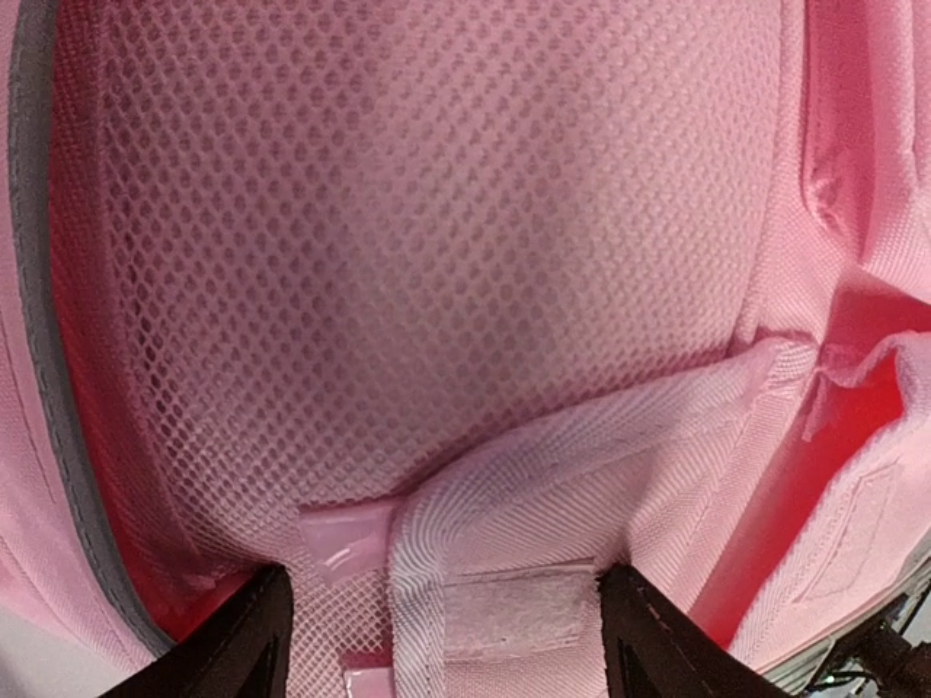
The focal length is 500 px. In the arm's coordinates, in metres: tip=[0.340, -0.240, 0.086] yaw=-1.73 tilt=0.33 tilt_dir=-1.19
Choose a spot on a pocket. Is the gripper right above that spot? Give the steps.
Pocket: pixel (642, 476)
Where the gripper would land: (454, 590)
Offset right in the picture: about 0.031 m
Offset up in the picture: about 0.029 m
Picture right, in the arm's axes = (cos(yaw), sin(yaw)) = (cos(-1.73), sin(-1.73)) = (-0.159, -0.987)
Picture up, in the arm's axes = (-sin(yaw), cos(yaw)) = (0.987, -0.159)
Move = offset right * picture right + offset up * picture up = 0.031 * (-0.159, -0.987) + 0.029 * (0.987, -0.159) = (0.024, -0.035) m
Goal = tip + move = (0.340, -0.240) + (0.024, -0.035) = (0.364, -0.275) m
Distance to move = sqrt(0.024^2 + (-0.035)^2) = 0.042 m
Lined up (within 0.02 m)? 0.042 >= 0.02, so no
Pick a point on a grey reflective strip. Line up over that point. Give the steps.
Grey reflective strip: pixel (153, 639)
Where the gripper would land: (454, 590)
Offset right in the picture: about -0.062 m
Offset up in the picture: about 0.001 m
Picture right, in the arm's axes = (cos(yaw), sin(yaw)) = (cos(-1.73), sin(-1.73)) = (-0.159, -0.987)
Picture up, in the arm's axes = (-sin(yaw), cos(yaw)) = (0.987, -0.159)
Move = offset right * picture right + offset up * picture up = -0.062 * (-0.159, -0.987) + 0.001 * (0.987, -0.159) = (0.011, 0.061) m
Goal = tip + move = (0.340, -0.240) + (0.011, 0.061) = (0.351, -0.179) m
Distance to move = sqrt(0.011^2 + 0.061^2) = 0.062 m
Already lined up (within 0.02 m)? 0.062 >= 0.02, so no
